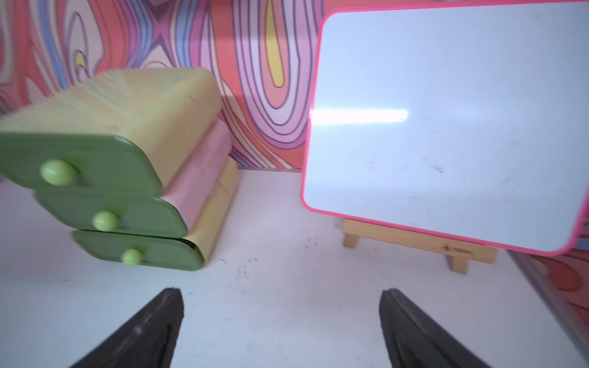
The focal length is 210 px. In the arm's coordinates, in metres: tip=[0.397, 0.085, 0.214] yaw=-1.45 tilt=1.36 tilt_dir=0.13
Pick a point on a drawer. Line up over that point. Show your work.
Drawer: at (158, 252)
Going straight down, the gripper lands: below the image
Error right in the image ≈ -0.194 m
Error up in the image ≈ 0.134 m
Image right, in the arm's axes = (cos(yaw), sin(yaw)) = (cos(-1.45), sin(-1.45)) = (0.121, -0.993)
Image up, in the arm's axes = (-sin(yaw), cos(yaw)) = (0.993, 0.121)
Move = error right × image right + error up × image up = -0.194 × (0.121, -0.993) + 0.134 × (0.993, 0.121) = (0.110, 0.209) m
Target = tip + move = (0.397, 0.085) + (0.110, 0.209) = (0.507, 0.294) m
Length of the move = √(0.110² + 0.209²) = 0.236 m
Lined up already (within 0.02 m)? 0.236 ≥ 0.02, so no
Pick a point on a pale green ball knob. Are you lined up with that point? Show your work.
Pale green ball knob: at (105, 220)
Going straight down, the gripper lands: below the image
Error right in the image ≈ -0.234 m
Error up in the image ≈ 0.132 m
Image right, in the arm's axes = (cos(yaw), sin(yaw)) = (cos(-1.45), sin(-1.45)) = (0.121, -0.993)
Image up, in the arm's axes = (-sin(yaw), cos(yaw)) = (0.993, 0.121)
Move = error right × image right + error up × image up = -0.234 × (0.121, -0.993) + 0.132 × (0.993, 0.121) = (0.103, 0.248) m
Target = tip + move = (0.397, 0.085) + (0.103, 0.248) = (0.500, 0.333) m
Length of the move = √(0.103² + 0.248²) = 0.269 m
Lined up (within 0.02 m)? 0.269 ≥ 0.02, so no
